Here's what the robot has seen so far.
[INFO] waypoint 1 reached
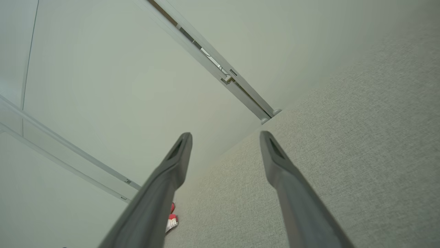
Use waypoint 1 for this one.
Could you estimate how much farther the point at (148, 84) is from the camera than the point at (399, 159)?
I'd say 59.2 centimetres.
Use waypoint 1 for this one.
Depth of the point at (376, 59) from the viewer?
It's 29.8 centimetres away.
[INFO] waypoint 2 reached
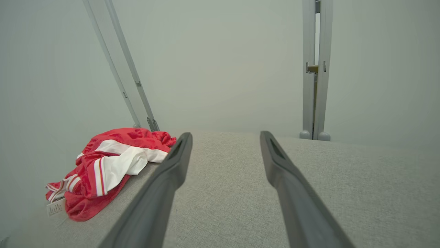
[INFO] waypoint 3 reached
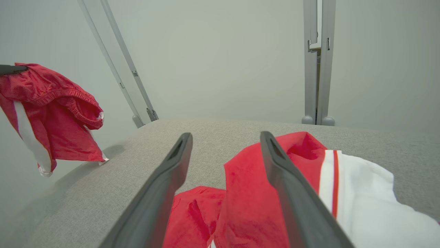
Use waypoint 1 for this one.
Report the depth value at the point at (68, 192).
91.9 centimetres from the camera.
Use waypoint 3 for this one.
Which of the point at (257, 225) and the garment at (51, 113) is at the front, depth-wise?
The point at (257, 225) is in front.
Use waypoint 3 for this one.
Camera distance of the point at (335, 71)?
It's roughly 51.7 centimetres from the lens.
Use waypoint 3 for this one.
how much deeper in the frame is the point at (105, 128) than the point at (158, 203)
89.6 centimetres.
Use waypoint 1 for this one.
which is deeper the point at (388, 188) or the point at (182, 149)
I think the point at (388, 188).
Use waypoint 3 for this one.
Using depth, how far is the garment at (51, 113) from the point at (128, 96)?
75.0 centimetres or so.
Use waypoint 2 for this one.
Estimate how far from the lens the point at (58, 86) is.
Maybe 77.5 centimetres.
